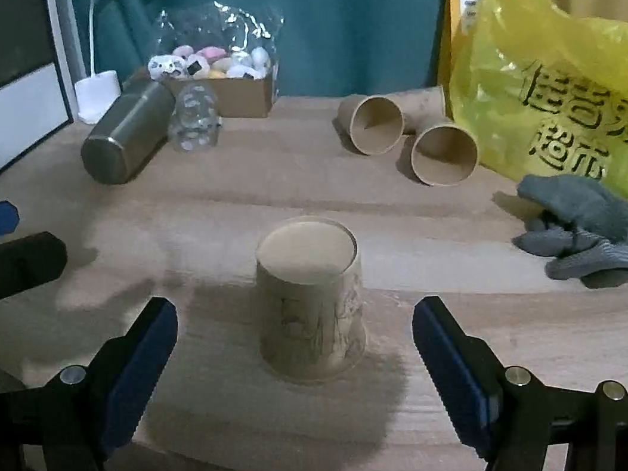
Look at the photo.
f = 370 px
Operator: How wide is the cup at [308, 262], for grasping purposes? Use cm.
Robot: To fit around the cup at [308, 262], the fingers should spread 5.2 cm.
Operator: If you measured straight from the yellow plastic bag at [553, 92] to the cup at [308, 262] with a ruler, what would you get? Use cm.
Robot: The 3D distance between the yellow plastic bag at [553, 92] and the cup at [308, 262] comes to 38.0 cm.
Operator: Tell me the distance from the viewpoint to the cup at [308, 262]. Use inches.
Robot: Measured from the camera, the cup at [308, 262] is 7.1 in away.
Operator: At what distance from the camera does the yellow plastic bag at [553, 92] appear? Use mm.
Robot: The z-distance from the camera to the yellow plastic bag at [553, 92] is 344 mm.
